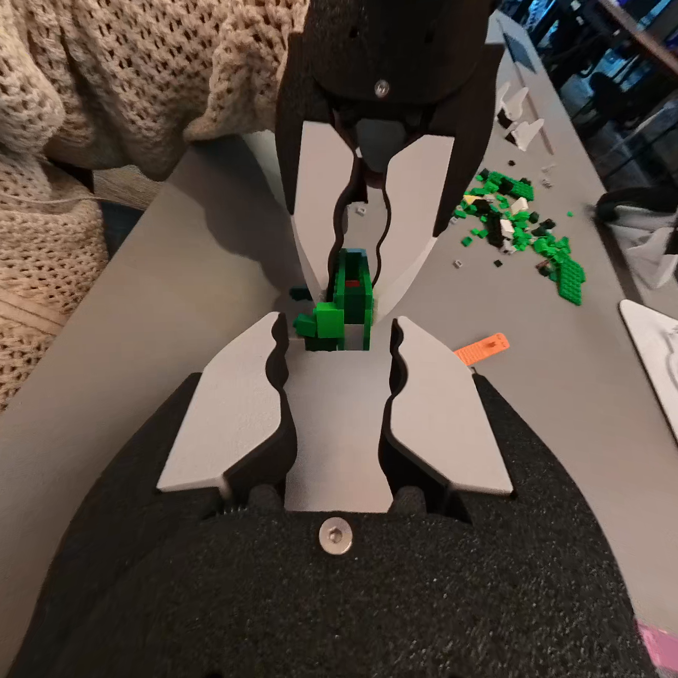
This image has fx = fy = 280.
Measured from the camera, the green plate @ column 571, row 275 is 36 cm away.
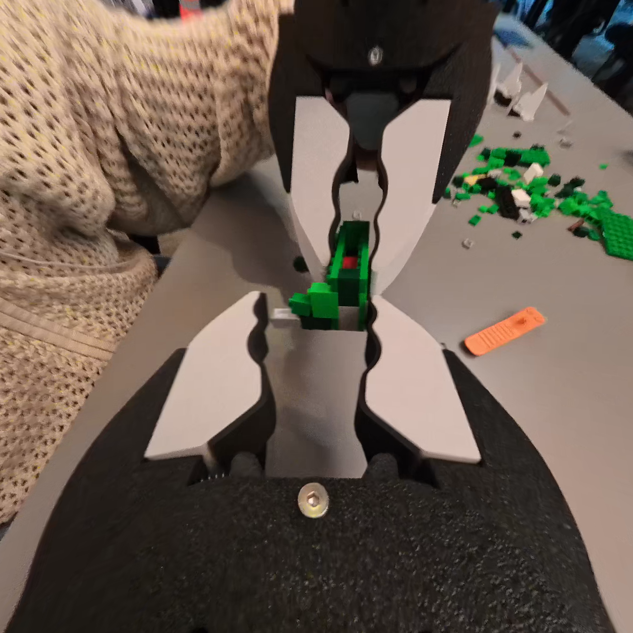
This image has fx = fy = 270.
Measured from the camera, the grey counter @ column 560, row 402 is 19 cm away.
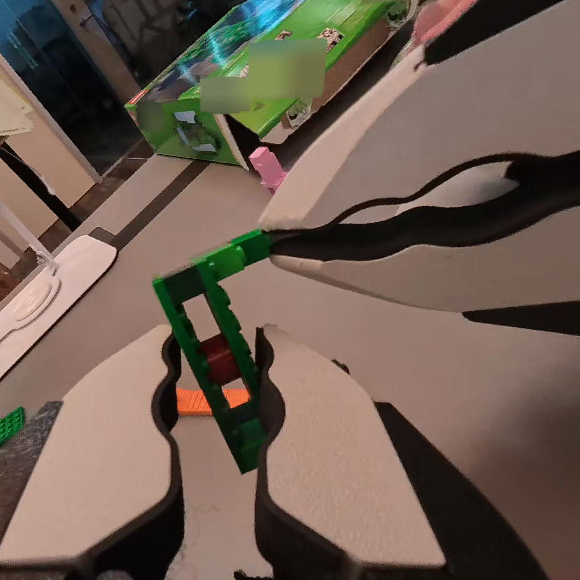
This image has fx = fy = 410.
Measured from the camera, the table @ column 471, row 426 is 18 cm away.
